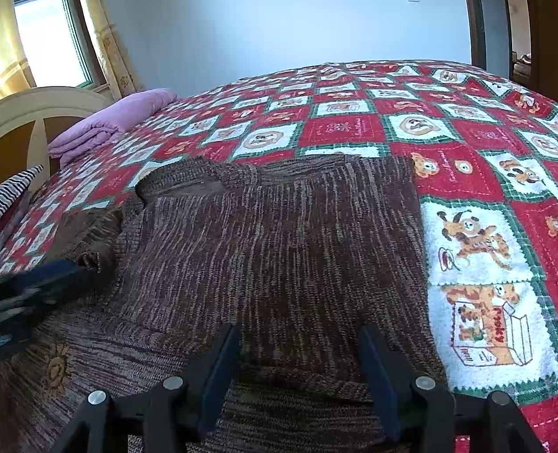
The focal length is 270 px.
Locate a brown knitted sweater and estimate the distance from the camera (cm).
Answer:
[277, 239], 16.6 cm

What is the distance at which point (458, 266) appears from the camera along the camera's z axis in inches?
5.13

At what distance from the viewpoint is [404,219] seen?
15.4 centimetres

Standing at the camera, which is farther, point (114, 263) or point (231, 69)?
point (231, 69)

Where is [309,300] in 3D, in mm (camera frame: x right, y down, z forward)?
(15, 35, 126)

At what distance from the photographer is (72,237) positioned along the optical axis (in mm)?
282

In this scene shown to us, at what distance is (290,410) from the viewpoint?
9.0 centimetres

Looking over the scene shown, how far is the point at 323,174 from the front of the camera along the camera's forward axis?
208mm

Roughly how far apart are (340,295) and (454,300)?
6.2 centimetres

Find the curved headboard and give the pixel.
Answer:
(7, 124)

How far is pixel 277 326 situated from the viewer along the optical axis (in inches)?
4.73

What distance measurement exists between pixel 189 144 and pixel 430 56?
1986mm

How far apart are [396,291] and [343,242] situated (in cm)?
4.3

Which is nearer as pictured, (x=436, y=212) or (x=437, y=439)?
(x=437, y=439)

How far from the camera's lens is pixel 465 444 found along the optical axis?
2.44 inches

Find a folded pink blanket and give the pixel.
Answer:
(118, 120)

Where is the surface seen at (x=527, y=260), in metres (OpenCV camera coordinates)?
(0.155, 0.015, 0.116)

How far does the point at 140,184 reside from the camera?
29.5 centimetres

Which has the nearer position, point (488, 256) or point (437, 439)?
point (437, 439)

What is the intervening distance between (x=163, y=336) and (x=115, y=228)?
195mm
